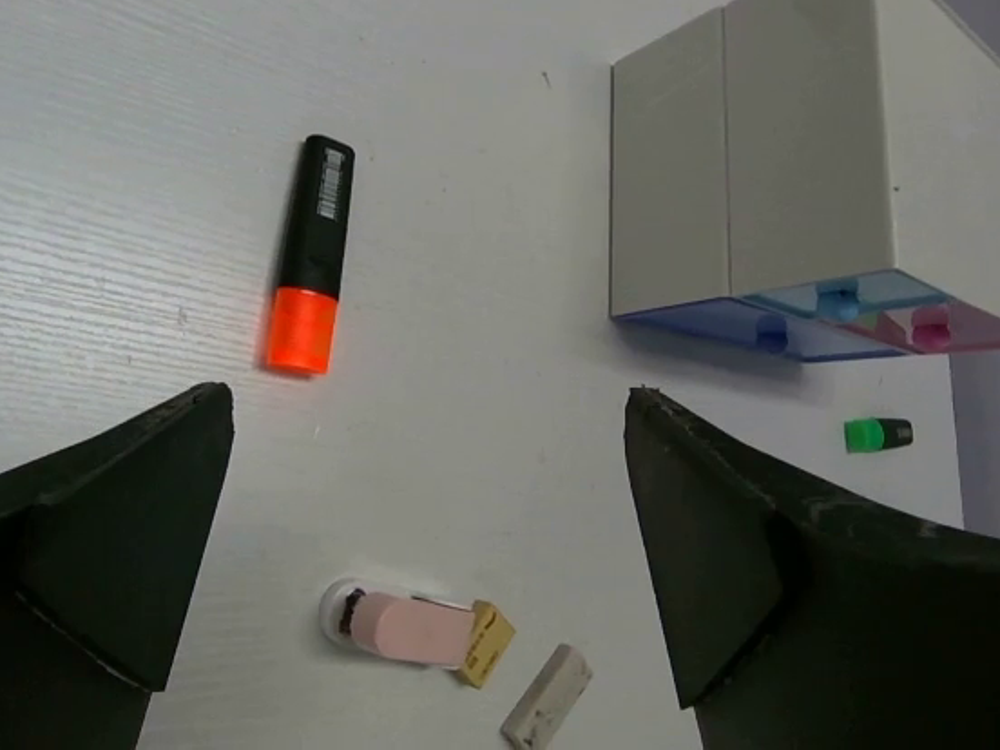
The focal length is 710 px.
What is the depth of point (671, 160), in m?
0.41
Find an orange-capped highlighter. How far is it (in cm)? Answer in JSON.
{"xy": [305, 307], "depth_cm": 29.5}
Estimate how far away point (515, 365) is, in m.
0.38
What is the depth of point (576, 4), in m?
0.45
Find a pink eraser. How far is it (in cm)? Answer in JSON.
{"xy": [410, 631], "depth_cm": 27.9}
